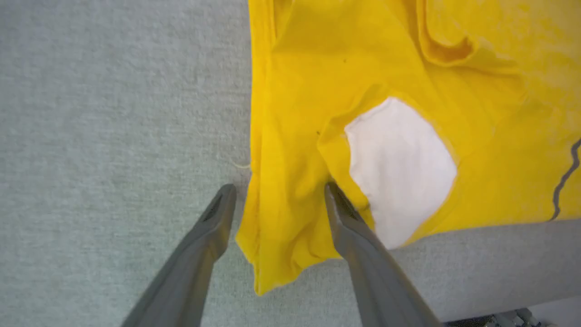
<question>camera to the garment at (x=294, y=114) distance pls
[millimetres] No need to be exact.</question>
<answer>103mm.</answer>
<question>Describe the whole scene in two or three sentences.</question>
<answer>A crumpled piece of bright yellow fabric with a white patch and a dark line lies on a plain grey surface. Two dark gripper fingers reach in from the bottom edge, on either side of a corner of the fabric.</answer>
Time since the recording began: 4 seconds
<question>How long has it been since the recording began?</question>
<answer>4 seconds</answer>
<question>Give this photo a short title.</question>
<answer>Gripper reaching for yellow fabric</answer>
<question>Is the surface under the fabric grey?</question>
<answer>Yes, it is grey.</answer>
